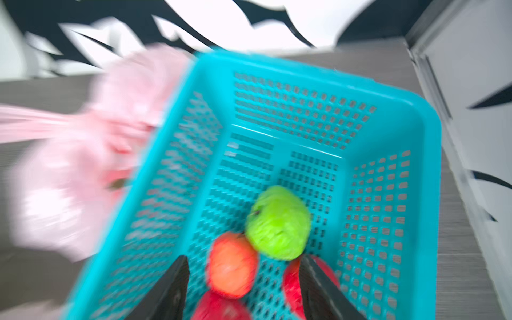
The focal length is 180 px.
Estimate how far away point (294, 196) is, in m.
0.223
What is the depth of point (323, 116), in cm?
23.0
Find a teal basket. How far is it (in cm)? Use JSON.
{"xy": [269, 121], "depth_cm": 28.2}
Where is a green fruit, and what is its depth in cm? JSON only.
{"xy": [278, 223], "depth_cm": 19.2}
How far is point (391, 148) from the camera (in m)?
0.199
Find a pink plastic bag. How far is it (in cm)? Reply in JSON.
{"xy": [70, 174], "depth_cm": 18.1}
